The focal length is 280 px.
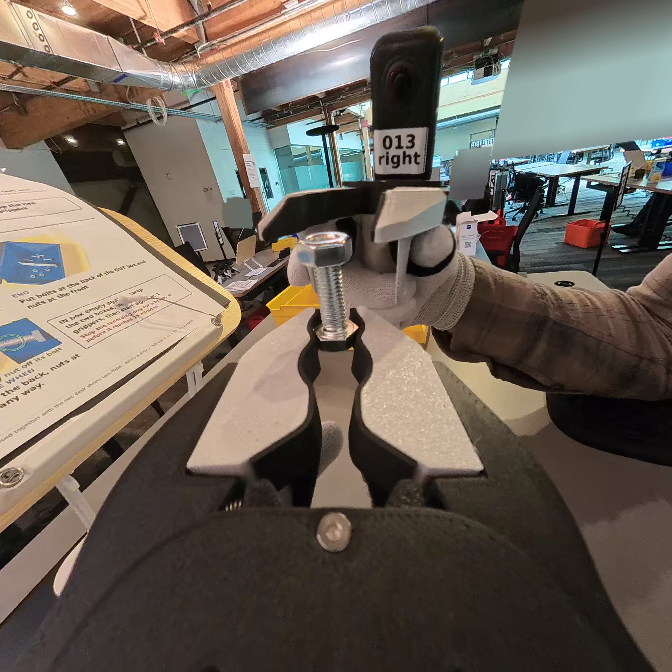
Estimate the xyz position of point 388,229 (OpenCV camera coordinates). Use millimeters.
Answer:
(20, -40, 105)

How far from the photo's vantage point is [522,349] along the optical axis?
27.7 cm

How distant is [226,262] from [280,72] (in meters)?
2.718

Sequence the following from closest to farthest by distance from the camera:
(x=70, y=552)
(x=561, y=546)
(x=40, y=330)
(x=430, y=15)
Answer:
(x=561, y=546), (x=40, y=330), (x=70, y=552), (x=430, y=15)

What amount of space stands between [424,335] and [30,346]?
0.468 metres

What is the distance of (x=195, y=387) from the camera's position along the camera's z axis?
0.351 m

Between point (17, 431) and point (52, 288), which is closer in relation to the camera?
point (17, 431)

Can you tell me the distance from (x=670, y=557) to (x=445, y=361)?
0.288 m

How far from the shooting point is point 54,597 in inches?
10.50

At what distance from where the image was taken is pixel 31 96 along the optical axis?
4.237m

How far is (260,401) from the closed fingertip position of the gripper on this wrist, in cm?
7.3

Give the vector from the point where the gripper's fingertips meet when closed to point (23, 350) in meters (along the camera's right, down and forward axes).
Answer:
(-0.242, 0.022, 0.076)

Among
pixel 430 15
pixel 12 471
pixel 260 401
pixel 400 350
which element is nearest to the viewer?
pixel 260 401

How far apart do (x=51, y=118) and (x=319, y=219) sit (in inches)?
279.13

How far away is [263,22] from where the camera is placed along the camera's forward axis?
10.399 ft

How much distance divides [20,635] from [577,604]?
1.421 feet

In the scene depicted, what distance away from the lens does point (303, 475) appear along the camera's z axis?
296 millimetres

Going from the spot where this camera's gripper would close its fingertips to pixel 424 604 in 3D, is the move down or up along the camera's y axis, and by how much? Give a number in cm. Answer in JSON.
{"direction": "down", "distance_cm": 5.0}

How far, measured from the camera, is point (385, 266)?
0.195 metres

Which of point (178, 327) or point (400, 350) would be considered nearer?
point (400, 350)

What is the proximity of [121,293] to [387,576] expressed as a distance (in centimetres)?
35.0

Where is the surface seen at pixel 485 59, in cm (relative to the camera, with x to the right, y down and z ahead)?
(252.2, -466.9, 476.4)

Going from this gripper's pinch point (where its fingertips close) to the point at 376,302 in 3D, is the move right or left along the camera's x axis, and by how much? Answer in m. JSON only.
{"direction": "right", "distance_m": 0.028}

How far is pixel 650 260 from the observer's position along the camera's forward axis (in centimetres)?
304.8

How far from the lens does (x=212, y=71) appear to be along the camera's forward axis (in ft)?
10.917

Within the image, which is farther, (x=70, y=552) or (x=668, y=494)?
(x=70, y=552)

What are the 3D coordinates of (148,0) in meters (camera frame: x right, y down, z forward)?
(-1.846, -3.294, 2.771)
